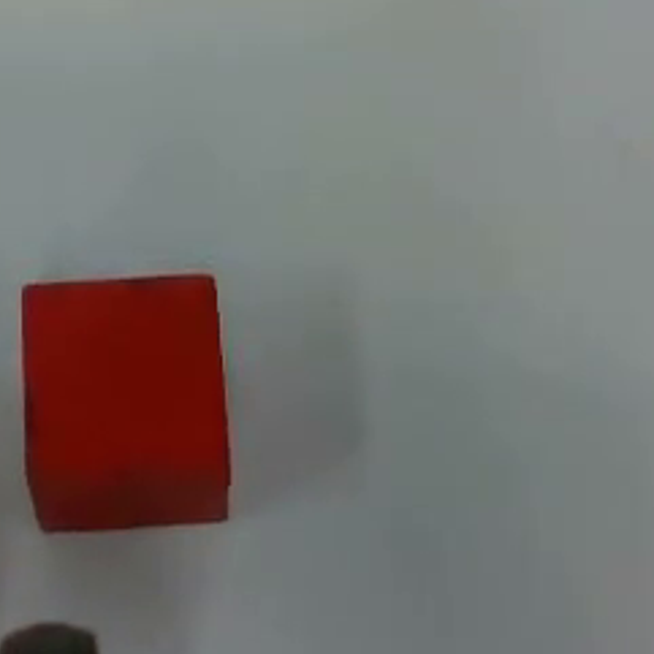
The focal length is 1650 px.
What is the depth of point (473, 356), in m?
0.442
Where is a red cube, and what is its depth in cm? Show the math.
Location: (123, 354)
Edge pixels: (118, 282), (131, 525)
Size in the image = √((131 - 118)² + (525 - 282)²) = 243 px
Physical size ≈ 6.2 cm
Depth = focal length × physical size / size in the image = 1650 × 6.2 / 243 = 42.1 cm
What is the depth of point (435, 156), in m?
0.469
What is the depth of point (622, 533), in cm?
42.0
